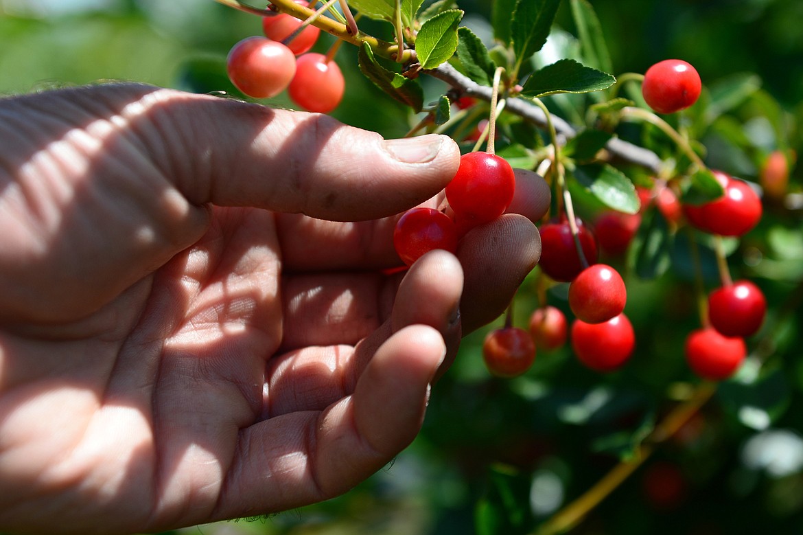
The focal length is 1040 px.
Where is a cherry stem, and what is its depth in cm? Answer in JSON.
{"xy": [563, 184], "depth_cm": 26.4}
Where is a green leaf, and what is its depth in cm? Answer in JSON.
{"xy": [566, 80], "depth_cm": 24.3}
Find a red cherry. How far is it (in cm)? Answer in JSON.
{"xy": [481, 188], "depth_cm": 23.6}
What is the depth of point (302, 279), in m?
0.308
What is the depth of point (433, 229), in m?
0.245
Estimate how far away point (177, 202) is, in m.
0.253
